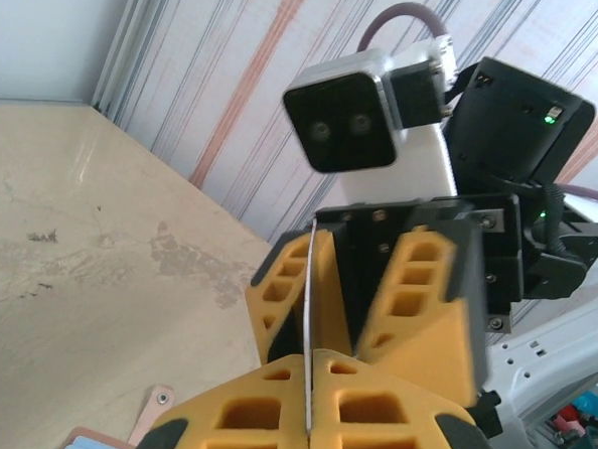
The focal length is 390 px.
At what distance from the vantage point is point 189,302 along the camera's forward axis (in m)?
0.485

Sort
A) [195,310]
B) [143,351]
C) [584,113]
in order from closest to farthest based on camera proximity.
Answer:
1. [584,113]
2. [143,351]
3. [195,310]

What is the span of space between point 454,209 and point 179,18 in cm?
75.7

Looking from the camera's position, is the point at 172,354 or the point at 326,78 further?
the point at 172,354

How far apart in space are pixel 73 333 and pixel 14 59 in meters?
0.568

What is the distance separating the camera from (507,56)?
1.943 feet

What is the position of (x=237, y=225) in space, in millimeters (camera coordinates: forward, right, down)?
(705, -111, 1)

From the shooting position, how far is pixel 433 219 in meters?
0.148

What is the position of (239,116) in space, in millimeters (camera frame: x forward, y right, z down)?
(750, -114, -206)

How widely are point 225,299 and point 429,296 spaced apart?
441 millimetres

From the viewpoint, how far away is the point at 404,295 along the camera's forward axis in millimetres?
119

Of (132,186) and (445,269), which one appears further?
(132,186)

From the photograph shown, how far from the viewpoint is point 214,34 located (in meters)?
0.726

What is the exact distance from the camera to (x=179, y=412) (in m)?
0.066

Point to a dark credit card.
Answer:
(309, 289)

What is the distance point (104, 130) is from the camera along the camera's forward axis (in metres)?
0.714

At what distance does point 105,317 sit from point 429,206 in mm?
365

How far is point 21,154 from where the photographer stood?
0.536m
